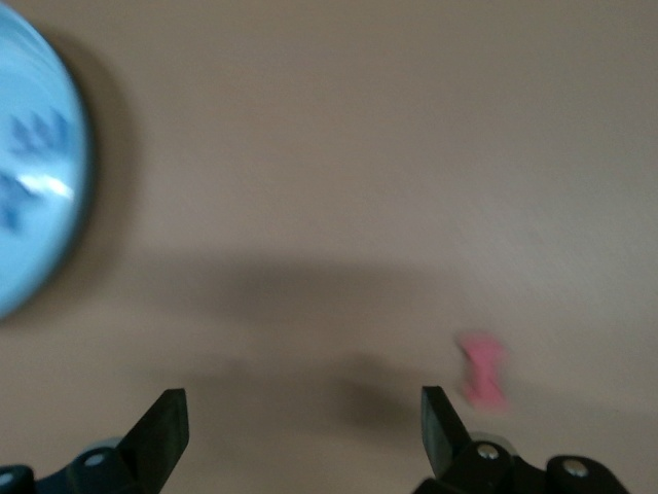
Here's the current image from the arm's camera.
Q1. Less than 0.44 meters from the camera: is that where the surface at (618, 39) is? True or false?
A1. true

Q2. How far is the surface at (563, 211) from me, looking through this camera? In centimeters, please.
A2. 20 centimeters

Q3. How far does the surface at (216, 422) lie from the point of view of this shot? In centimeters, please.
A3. 22 centimeters

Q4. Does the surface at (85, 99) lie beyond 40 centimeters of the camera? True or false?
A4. false

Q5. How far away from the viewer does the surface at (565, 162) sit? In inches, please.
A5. 8 inches

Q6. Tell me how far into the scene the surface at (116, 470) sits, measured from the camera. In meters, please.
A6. 0.10 meters

